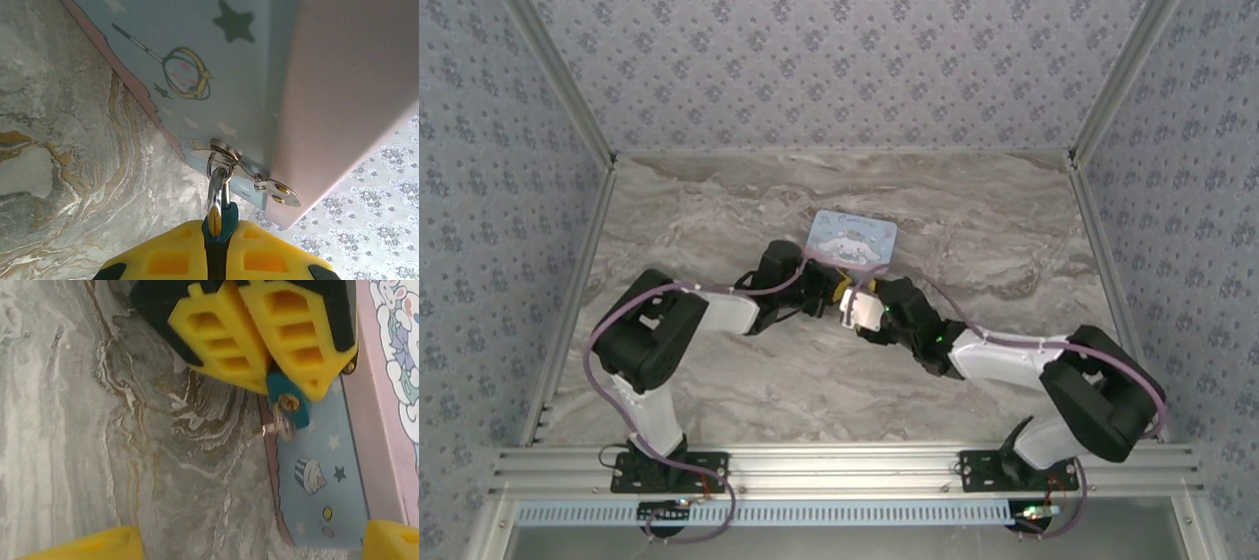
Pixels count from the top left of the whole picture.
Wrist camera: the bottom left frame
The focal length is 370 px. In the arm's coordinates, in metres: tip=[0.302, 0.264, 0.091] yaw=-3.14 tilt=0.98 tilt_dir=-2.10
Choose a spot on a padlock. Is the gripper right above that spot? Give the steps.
Padlock: pixel (287, 407)
Going straight down, the gripper lands at: (140, 540)
Gap right in the picture ≈ 0.029 m
Gap up in the picture ≈ 0.046 m
Picture right, in the arm's axes = (cos(yaw), sin(yaw)) = (cos(-3.14), sin(-3.14)) = (-1.000, -0.002)
Picture up, in the arm's axes = (-sin(yaw), cos(yaw)) = (0.002, -1.000)
Move = gap right × picture right + gap up × picture up = 0.029 × (-1.000, -0.002) + 0.046 × (0.002, -1.000) = (-0.029, -0.046) m
Target = tip + move = (0.302, 0.264) + (-0.029, -0.046) = (0.273, 0.218) m
Length of the move = √((-0.029)² + (-0.046)²) = 0.054 m
Lined up (within 0.02 m)? 0.054 ≥ 0.02, so no
